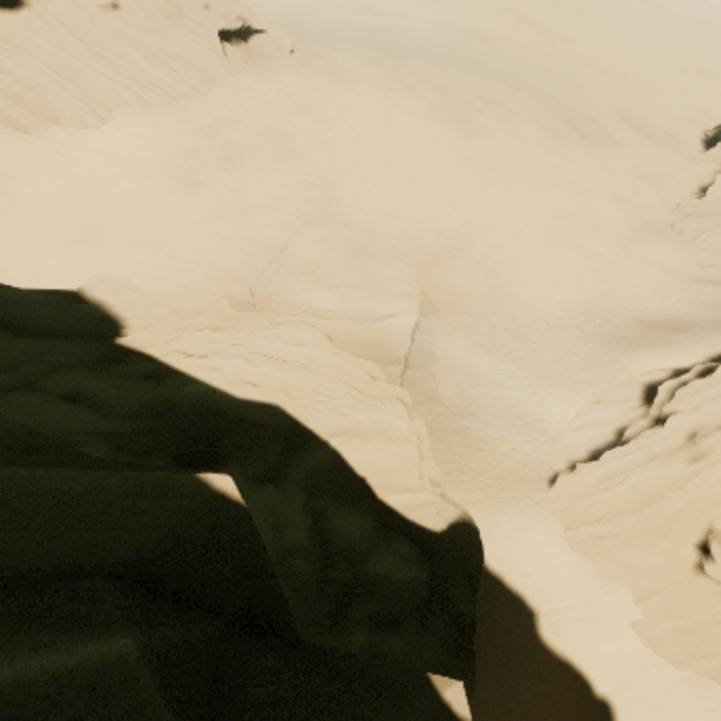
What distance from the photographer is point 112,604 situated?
210 cm

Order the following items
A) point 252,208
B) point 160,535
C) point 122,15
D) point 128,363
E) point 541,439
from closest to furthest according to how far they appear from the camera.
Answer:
point 160,535 → point 128,363 → point 541,439 → point 252,208 → point 122,15

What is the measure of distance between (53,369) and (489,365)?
24162 mm

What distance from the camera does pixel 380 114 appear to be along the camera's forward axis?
5041 centimetres

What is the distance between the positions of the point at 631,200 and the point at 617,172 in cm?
452

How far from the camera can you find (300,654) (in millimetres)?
2970

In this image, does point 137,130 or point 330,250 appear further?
point 137,130

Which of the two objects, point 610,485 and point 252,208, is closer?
point 610,485

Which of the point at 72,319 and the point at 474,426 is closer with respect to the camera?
the point at 72,319

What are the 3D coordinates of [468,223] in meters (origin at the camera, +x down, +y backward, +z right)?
(-9.49, -45.67, 7.65)

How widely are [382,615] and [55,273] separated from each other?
2685 cm

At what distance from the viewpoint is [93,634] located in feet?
6.30

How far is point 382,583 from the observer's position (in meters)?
18.1

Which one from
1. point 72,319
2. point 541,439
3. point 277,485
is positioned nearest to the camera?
point 277,485

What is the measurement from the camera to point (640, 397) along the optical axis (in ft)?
117

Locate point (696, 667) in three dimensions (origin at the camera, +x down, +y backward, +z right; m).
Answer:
(12.96, -26.34, 14.20)

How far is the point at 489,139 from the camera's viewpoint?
5361 cm

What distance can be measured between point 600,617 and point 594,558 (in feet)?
8.31

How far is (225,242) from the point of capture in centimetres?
3952

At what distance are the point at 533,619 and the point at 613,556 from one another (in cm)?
463

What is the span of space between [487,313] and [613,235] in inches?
684

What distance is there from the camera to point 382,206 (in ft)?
144

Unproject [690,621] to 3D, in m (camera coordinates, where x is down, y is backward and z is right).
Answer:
(11.19, -26.81, 14.17)
